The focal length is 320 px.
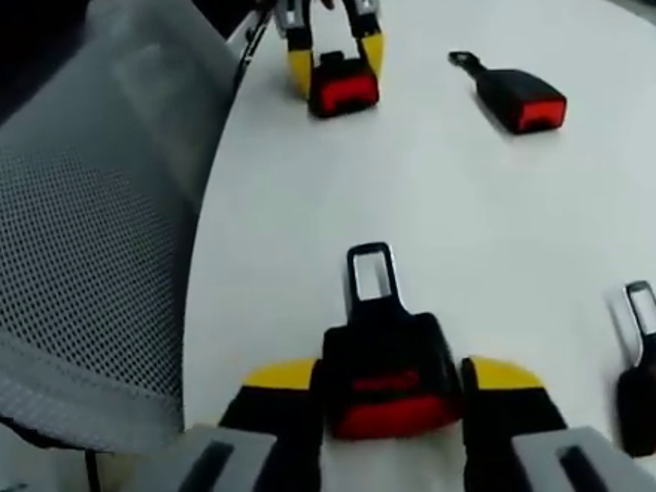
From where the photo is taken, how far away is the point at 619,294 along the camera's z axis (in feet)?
0.36

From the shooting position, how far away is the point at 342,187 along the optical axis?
0.19m

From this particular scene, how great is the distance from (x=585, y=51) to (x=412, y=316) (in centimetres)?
46.5

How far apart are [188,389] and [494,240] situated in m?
0.18

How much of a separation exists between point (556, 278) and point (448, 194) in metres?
0.08

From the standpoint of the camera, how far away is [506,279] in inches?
5.26

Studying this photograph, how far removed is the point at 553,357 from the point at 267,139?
0.793ft

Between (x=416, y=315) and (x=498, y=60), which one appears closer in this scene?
(x=416, y=315)

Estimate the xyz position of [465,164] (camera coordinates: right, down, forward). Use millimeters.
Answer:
(87, -52, 181)

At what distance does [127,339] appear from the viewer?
0.14m

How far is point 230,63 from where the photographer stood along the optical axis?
13.54 inches

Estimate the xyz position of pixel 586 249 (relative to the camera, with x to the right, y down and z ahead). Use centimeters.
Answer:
(13.9, 0.5, 12.8)

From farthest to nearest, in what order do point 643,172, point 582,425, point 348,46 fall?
point 348,46, point 643,172, point 582,425

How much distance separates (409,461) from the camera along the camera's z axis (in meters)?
0.10

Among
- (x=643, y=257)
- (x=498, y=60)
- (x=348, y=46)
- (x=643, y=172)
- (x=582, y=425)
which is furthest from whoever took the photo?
(x=348, y=46)

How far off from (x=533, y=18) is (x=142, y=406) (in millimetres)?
693

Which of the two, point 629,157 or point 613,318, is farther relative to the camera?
point 629,157

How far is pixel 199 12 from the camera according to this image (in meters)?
0.29

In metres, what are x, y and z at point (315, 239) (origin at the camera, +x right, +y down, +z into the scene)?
(-0.007, -0.004, 0.173)

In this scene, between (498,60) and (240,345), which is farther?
(498,60)

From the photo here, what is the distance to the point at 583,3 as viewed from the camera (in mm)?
431

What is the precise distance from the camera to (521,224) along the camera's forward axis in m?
0.15

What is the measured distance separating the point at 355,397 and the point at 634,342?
0.14 meters
